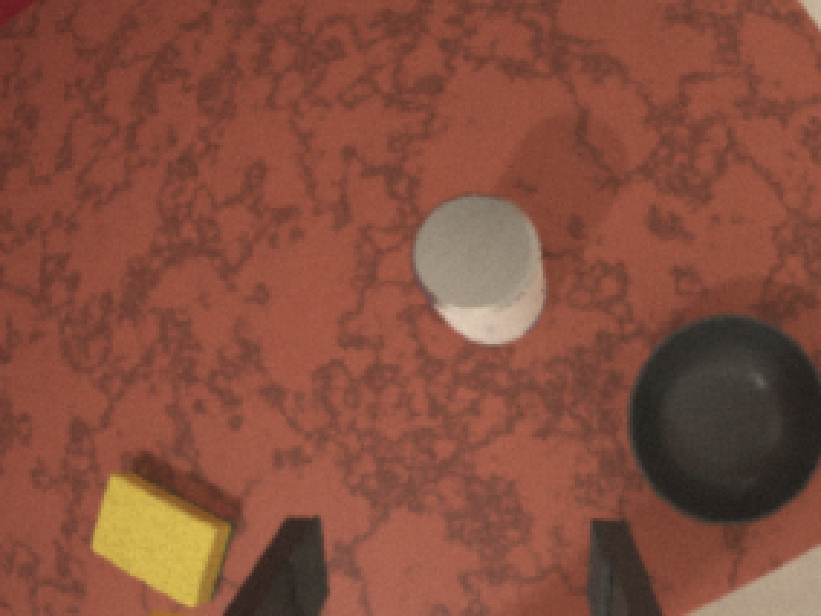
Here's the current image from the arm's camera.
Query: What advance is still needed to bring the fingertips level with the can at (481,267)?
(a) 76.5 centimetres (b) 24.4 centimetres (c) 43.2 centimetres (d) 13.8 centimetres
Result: b
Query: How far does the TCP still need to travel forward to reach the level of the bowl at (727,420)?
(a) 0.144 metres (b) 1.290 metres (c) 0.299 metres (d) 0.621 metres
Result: c
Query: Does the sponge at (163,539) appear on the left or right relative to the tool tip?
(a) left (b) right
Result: a
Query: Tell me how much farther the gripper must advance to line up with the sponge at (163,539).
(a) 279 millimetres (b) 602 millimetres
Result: a
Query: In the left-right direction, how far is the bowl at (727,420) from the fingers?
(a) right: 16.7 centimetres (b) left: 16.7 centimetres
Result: a
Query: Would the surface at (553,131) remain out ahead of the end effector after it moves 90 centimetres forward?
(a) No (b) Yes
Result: a
